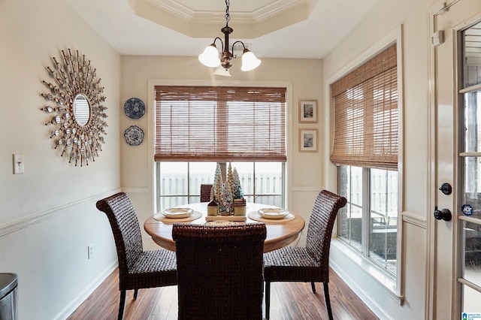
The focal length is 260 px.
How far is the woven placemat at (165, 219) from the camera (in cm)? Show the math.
Endpoints: (152, 218), (202, 216)
True size: about 37.4 cm
Size in the image = sqrt((202 - 152)^2 + (218 - 216)^2) = 50 px
Depth = focal length * true size / size in the image = 260 * 37.4 / 50 = 194.5 cm
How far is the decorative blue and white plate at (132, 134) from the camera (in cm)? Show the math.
Endpoints: (123, 135), (144, 135)
True size: about 25.9 cm
Size in the image = 144 - 123 = 21 px
Depth = focal length * true size / size in the image = 260 * 25.9 / 21 = 320.7 cm
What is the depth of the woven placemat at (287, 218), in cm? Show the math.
Endpoints: (247, 216), (294, 218)
True size: about 36.0 cm
Size in the image = sqrt((294 - 247)^2 + (218 - 216)^2) = 47 px
Depth = focal length * true size / size in the image = 260 * 36.0 / 47 = 199.1 cm
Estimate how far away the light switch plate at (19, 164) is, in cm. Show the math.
Endpoints: (18, 154), (19, 174)
True size: about 12.5 cm
Size in the image = sqrt((19 - 18)^2 + (174 - 154)^2) = 20 px
Depth = focal length * true size / size in the image = 260 * 12.5 / 20 = 162.5 cm
